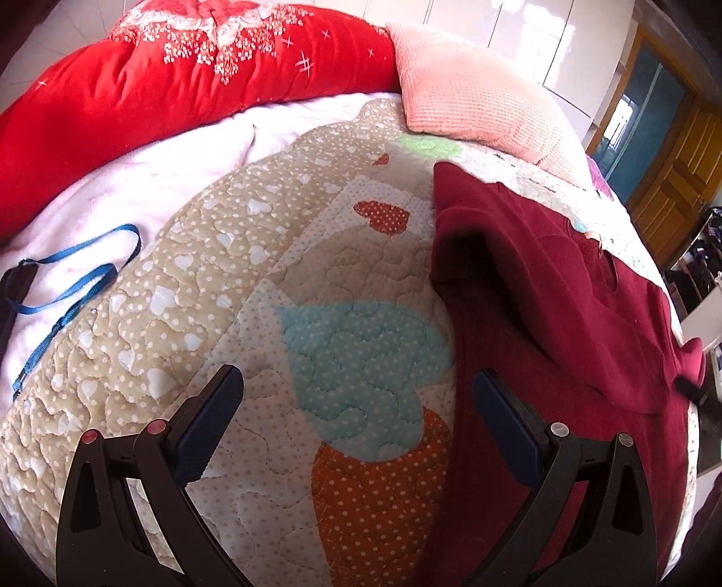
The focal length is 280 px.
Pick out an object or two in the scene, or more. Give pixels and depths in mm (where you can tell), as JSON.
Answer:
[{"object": "patchwork quilt", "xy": [280, 289], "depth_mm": 156}, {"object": "red duvet", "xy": [149, 86]}, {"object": "pink pillow", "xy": [474, 100], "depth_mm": 288}]

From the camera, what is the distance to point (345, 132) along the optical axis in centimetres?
30.3

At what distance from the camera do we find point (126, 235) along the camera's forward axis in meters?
0.16

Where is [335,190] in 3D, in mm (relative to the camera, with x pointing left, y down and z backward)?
(19, -92, -225)

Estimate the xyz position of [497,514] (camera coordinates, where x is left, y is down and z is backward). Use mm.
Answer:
(-64, 98, -86)

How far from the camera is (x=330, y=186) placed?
22.6 cm

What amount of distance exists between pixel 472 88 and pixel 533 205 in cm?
19.3

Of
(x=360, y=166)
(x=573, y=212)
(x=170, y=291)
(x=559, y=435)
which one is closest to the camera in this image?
(x=559, y=435)

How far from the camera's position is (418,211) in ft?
0.74

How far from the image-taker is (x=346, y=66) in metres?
0.35

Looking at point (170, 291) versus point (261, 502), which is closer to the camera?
point (261, 502)

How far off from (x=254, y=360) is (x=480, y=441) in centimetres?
11.7

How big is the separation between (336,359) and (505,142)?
1.424 feet

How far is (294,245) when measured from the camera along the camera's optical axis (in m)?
0.18

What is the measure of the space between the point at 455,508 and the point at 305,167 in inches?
10.78

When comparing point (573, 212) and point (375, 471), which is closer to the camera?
point (375, 471)

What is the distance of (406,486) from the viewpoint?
0.337 ft

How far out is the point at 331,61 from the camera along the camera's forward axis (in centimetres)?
32.5
